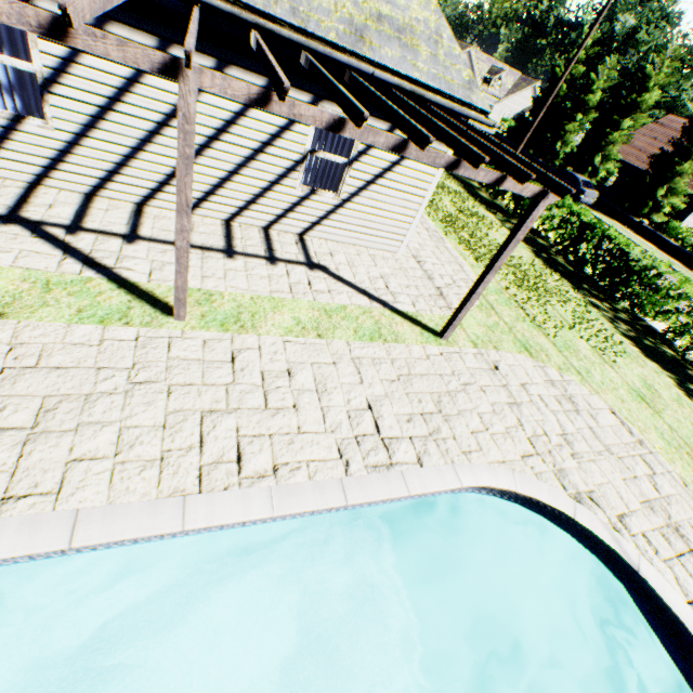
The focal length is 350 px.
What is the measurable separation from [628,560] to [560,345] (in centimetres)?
510

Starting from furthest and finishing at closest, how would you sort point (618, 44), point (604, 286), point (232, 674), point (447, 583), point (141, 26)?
1. point (618, 44)
2. point (604, 286)
3. point (447, 583)
4. point (141, 26)
5. point (232, 674)

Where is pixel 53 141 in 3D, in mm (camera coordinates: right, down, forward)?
(-4785, -3352, 5660)

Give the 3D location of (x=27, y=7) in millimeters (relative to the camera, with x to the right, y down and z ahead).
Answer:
(-2396, -2551, 2604)

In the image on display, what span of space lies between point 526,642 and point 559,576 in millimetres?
1802

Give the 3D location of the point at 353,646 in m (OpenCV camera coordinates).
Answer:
(0.11, 4.64, 5.35)

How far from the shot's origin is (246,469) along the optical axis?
3.80 meters

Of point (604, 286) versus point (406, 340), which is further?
point (604, 286)

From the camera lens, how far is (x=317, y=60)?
5773mm

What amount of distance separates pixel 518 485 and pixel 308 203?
6.57 meters

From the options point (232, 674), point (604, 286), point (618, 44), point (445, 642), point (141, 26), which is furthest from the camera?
point (618, 44)

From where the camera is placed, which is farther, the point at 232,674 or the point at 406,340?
the point at 406,340

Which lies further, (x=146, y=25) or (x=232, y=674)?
(x=146, y=25)

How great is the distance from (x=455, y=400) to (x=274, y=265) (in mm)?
4185

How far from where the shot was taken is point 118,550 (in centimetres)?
331

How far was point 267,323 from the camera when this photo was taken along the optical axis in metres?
5.57

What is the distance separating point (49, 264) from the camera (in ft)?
16.0

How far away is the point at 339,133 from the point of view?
3.78 m

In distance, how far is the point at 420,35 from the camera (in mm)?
6242

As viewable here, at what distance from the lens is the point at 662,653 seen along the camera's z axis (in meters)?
4.50

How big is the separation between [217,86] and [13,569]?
467cm

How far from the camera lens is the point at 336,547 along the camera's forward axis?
18.1 ft

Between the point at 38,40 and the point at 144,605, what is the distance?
7970mm
